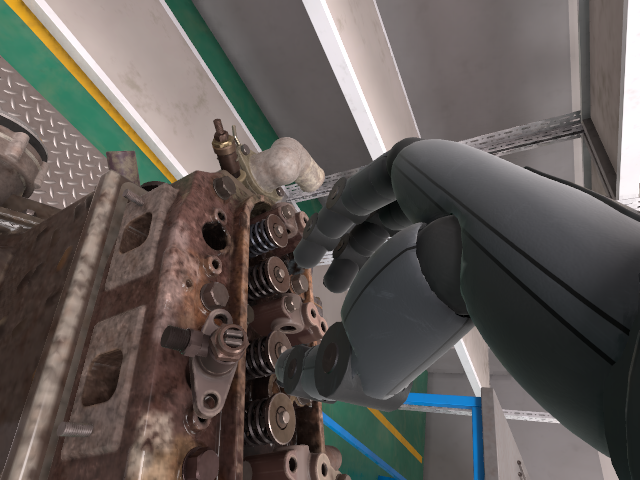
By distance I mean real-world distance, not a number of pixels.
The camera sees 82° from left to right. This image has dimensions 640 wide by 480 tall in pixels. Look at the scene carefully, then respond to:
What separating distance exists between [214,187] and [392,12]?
1118mm

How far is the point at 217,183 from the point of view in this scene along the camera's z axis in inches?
14.20

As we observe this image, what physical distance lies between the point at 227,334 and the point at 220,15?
142.2 cm

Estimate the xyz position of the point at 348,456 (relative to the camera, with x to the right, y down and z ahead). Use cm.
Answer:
(13.9, 105.6, 179.9)

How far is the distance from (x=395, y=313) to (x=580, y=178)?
68.65 inches

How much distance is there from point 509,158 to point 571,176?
257mm

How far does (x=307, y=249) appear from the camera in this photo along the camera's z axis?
0.626 ft

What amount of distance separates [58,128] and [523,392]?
10.412 ft

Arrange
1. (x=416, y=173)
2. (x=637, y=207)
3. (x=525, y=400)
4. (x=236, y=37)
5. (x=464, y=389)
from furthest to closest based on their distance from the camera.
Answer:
(x=464, y=389)
(x=525, y=400)
(x=236, y=37)
(x=637, y=207)
(x=416, y=173)

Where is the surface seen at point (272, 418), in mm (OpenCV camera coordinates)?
(-35, 131, 270)

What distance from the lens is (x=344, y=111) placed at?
1486 mm

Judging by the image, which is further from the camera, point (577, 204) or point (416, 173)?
point (416, 173)

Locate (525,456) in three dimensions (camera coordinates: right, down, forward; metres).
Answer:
(1.393, 1.467, 2.499)

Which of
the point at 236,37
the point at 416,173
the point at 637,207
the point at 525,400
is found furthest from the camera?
the point at 525,400

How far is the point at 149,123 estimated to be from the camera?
40.21 inches

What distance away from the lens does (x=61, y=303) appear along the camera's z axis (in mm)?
301

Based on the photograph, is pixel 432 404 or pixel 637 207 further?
pixel 432 404

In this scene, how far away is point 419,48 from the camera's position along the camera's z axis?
1245 millimetres

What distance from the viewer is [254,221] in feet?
1.36

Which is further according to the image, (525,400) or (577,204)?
(525,400)

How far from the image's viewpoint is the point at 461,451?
268.7cm

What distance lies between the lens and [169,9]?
1.14m

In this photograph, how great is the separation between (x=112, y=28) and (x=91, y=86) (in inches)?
6.65
